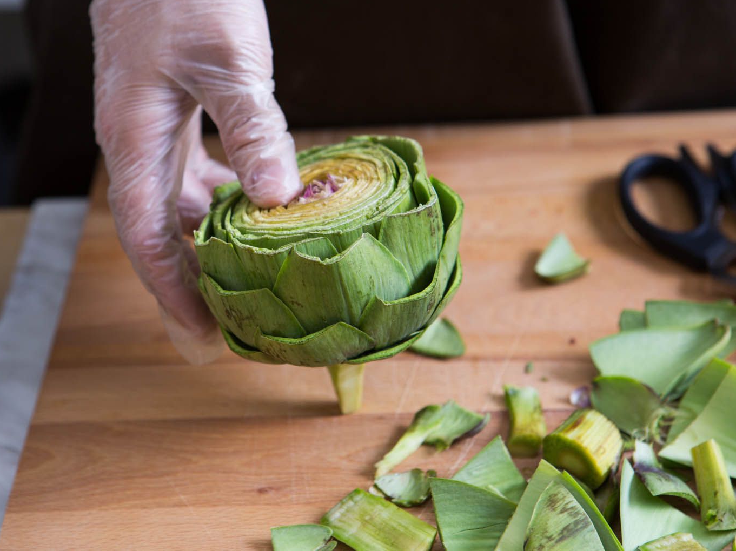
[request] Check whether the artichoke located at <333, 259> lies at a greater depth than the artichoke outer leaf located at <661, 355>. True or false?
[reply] False.
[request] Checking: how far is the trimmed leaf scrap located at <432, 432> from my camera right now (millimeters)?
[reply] It's roughly 530 millimeters from the lens.
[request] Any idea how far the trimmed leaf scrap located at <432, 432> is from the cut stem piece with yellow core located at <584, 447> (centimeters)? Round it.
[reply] 6 centimeters
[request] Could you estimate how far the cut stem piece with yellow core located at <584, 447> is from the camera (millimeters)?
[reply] About 500 millimeters from the camera.
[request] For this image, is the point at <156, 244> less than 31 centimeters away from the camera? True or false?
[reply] False.
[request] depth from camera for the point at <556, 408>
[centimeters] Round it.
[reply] I'd estimate 54 centimeters.
